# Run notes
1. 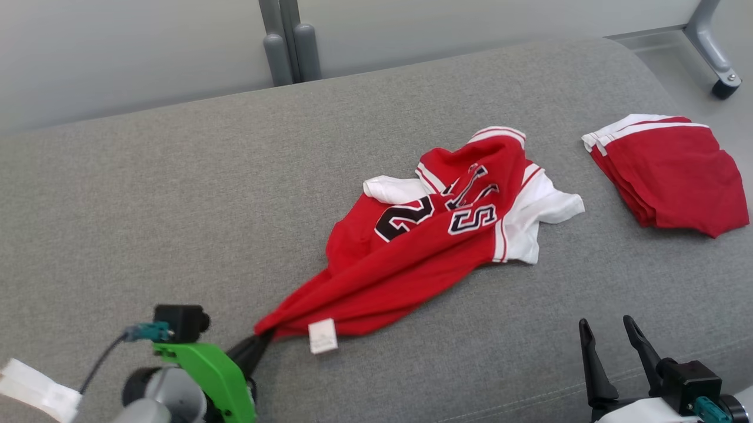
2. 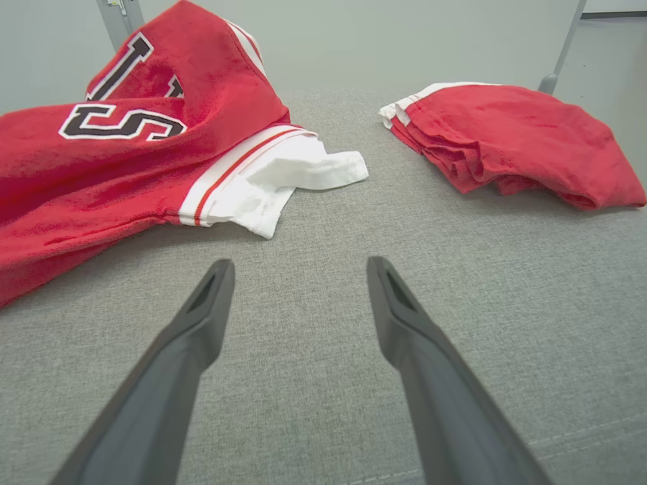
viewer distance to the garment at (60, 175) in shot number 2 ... 0.18 m
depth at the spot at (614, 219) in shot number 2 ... 0.26 m
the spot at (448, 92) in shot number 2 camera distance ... 0.31 m
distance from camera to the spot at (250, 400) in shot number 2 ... 0.16 m
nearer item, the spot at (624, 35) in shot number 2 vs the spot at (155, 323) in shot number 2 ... the spot at (155, 323) in shot number 2
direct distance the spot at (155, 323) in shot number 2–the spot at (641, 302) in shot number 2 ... 0.29 m
